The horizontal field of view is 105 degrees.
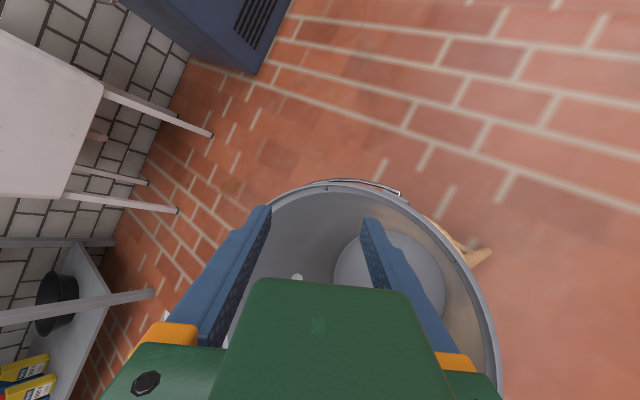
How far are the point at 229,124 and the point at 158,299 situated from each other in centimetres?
110.7

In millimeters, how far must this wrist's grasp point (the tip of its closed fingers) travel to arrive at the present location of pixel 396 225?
233

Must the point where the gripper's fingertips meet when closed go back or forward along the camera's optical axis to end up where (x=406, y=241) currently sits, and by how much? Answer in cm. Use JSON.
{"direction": "forward", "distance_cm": 28.3}

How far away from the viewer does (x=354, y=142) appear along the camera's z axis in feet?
3.373

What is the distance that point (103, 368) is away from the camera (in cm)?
162.5

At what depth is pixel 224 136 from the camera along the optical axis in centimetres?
140.9

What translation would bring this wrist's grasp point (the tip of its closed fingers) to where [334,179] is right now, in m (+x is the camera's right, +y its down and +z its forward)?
(0.018, -0.037, 0.100)

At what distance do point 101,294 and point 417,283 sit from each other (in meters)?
1.802

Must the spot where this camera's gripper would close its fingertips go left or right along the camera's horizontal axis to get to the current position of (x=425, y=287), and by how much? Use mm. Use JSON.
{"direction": "right", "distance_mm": 183}

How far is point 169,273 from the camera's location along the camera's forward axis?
4.778 feet

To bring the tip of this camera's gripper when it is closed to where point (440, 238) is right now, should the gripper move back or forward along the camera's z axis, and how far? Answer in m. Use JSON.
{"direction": "forward", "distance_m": 0.025}

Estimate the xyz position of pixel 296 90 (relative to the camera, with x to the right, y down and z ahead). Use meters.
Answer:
(-0.115, -0.534, 1.213)

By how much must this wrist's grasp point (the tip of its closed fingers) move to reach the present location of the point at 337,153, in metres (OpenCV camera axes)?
(0.077, -0.213, 0.889)

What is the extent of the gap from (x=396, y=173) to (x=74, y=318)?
6.391ft

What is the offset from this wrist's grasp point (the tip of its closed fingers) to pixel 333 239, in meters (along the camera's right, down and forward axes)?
(0.026, 0.055, 0.277)

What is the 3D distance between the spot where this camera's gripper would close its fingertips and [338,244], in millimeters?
316

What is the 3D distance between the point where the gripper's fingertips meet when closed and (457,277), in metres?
0.140

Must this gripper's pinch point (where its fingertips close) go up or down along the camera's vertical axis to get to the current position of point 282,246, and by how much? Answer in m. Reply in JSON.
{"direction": "down", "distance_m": 0.051}

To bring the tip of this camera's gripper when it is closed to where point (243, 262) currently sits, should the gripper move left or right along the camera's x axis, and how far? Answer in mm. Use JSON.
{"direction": "left", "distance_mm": 30}

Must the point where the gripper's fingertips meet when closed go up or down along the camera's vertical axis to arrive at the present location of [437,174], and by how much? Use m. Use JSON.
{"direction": "up", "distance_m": 0.104}
